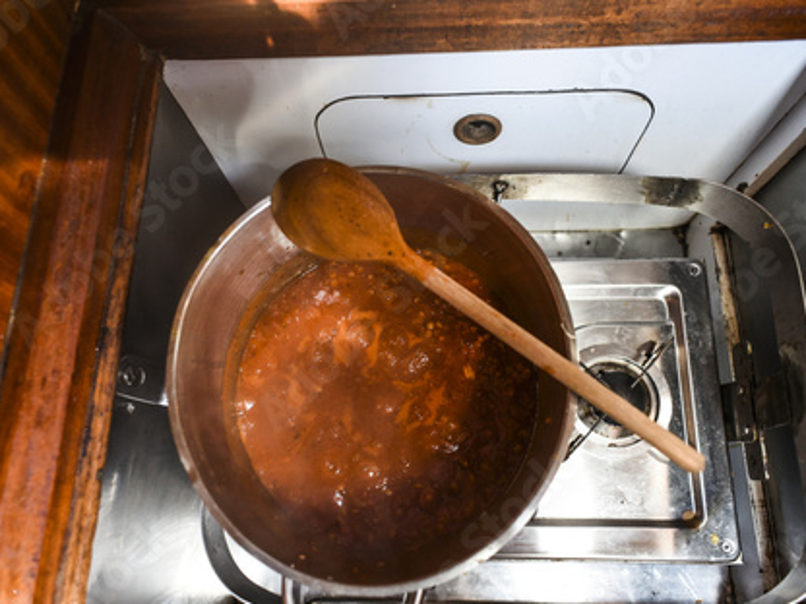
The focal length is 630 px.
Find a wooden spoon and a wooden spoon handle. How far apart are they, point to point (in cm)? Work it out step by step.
Wooden spoon: at (376, 237), depth ≈ 39.1 cm
Wooden spoon handle: at (551, 361), depth ≈ 36.8 cm
Difference in the image plane ≈ 12.8 cm
Depth difference = 39.1 - 36.8 = 2.3 cm
Distance = sqrt(difference in the image plane^2 + depth difference^2) = sqrt(12.8^2 + 2.3^2) = 13.0 cm
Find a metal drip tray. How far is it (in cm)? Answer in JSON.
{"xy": [622, 465], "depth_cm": 50.9}
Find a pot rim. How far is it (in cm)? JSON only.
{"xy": [454, 562], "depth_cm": 35.5}
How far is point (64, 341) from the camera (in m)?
0.34
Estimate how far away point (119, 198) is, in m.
0.37
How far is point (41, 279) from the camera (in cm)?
34.4
